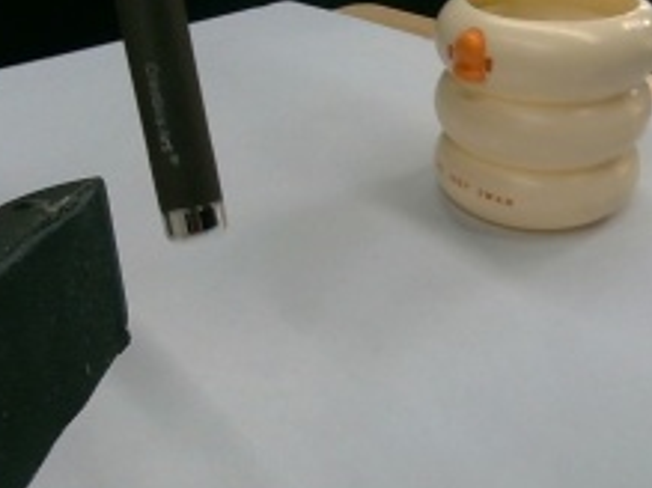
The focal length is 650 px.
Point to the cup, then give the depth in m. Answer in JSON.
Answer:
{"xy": [546, 99], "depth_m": 0.258}

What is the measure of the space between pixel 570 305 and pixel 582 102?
0.281 ft

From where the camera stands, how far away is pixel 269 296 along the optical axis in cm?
28.1

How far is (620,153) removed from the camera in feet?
0.92

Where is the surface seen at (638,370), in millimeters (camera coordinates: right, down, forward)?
(114, 46, 227)

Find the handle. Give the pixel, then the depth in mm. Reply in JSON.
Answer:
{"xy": [156, 49], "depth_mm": 181}

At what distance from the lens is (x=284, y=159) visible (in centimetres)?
38.2

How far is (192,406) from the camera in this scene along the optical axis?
235 mm

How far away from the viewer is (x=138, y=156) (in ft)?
1.31

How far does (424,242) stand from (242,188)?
0.359 ft

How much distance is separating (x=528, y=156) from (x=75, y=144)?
0.928 feet

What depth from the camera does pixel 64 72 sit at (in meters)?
0.53

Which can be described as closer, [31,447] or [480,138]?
[31,447]

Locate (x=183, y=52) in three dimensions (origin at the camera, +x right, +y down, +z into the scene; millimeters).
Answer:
(-40, -54, 184)

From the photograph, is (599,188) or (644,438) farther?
(599,188)

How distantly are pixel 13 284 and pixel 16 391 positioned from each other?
11 millimetres

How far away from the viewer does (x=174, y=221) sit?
19.3cm

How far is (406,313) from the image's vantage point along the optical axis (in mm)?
264

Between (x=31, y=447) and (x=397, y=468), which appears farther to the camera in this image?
(x=397, y=468)
